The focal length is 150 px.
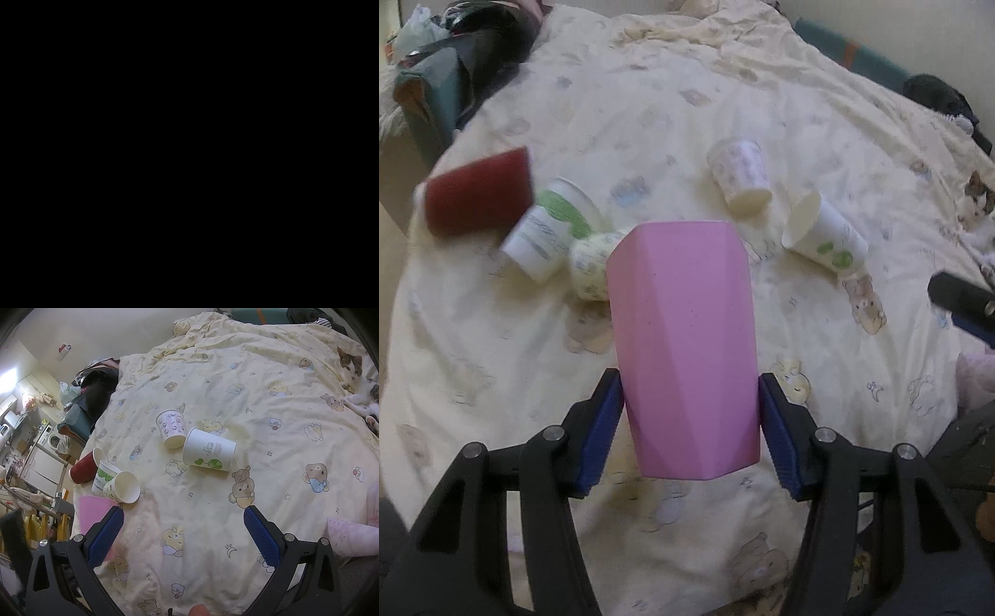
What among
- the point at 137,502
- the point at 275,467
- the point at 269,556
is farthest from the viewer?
the point at 137,502

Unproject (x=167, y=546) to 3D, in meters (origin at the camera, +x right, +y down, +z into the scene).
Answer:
(-0.027, 0.137, 0.221)

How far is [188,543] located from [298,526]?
0.169 metres

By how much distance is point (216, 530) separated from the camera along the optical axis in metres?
0.205

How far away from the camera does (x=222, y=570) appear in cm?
16.3

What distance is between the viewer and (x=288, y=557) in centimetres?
4.8

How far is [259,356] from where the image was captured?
1.224ft

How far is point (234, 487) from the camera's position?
0.232m

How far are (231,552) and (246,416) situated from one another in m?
0.260

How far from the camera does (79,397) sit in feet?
2.086

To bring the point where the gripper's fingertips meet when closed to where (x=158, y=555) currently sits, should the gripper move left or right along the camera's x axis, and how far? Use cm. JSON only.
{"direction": "left", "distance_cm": 4.5}

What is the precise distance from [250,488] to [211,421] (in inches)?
7.10

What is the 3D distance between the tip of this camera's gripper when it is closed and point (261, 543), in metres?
0.074

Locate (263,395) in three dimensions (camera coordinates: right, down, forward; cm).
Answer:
(19.0, -16.7, 28.3)

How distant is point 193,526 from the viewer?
0.226 m

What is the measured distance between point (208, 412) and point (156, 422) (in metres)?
0.127

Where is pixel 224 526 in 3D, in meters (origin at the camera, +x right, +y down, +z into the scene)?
(0.063, 0.093, 0.202)

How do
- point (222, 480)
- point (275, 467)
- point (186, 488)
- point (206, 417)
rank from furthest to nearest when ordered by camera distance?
point (206, 417) → point (186, 488) → point (222, 480) → point (275, 467)

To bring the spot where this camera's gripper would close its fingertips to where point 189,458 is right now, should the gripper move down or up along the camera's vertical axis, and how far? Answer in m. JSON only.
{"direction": "up", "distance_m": 0.048}

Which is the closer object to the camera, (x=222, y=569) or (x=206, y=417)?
(x=222, y=569)

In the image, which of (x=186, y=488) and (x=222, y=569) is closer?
(x=222, y=569)

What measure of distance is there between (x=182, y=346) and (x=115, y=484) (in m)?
1.076

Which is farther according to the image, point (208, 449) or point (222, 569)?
point (208, 449)

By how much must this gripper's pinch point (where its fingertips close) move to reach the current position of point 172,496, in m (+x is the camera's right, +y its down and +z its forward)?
(-0.023, 0.023, 0.148)

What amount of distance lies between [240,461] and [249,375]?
11.28 inches

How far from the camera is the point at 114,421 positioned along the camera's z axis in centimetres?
52.7

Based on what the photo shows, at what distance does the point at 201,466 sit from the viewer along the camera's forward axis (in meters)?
0.252
